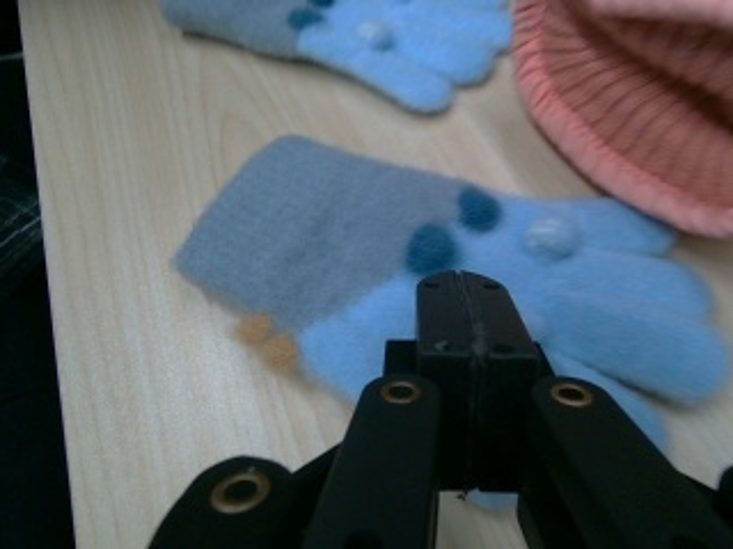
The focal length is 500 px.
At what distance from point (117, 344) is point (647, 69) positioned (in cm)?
15.7

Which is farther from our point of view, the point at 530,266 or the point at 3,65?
the point at 3,65

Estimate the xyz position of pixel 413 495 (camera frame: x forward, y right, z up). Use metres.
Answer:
(0.051, 0.005, -0.023)

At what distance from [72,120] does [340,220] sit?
0.421 ft

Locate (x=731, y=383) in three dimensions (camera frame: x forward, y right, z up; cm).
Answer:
(10.9, 8.5, -2.5)

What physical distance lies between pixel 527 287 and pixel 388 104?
8.6cm

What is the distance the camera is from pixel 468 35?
0.181 m

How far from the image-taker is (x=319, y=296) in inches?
4.89

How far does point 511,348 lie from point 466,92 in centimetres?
12.1

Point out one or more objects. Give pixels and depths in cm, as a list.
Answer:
- pink cuff [713, 104]: 11.1 cm

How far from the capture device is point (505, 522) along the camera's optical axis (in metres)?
0.097

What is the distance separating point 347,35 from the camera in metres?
0.183

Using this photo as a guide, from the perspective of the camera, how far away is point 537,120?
0.144m

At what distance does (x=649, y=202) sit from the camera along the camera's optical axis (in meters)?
0.121

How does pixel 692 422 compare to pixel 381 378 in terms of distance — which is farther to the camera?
pixel 692 422

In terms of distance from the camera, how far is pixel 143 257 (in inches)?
6.13

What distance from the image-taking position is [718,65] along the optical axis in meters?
0.102

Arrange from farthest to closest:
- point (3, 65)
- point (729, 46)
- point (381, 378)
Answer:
point (3, 65) → point (729, 46) → point (381, 378)
